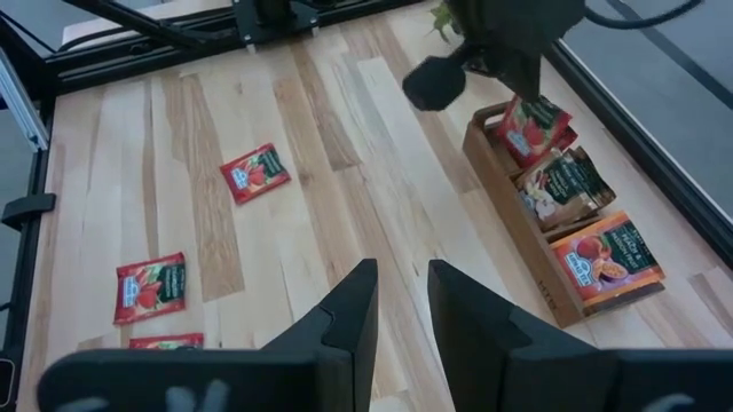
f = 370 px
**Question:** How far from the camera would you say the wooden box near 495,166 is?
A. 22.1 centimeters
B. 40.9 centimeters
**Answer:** B.

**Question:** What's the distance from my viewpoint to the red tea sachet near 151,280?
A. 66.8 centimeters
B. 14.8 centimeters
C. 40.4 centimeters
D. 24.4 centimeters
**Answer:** C.

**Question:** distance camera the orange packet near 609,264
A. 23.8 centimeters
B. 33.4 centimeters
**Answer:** B.

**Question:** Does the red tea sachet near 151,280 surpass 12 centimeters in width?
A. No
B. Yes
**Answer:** A.

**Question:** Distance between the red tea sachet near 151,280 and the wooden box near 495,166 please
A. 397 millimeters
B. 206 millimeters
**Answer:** A.

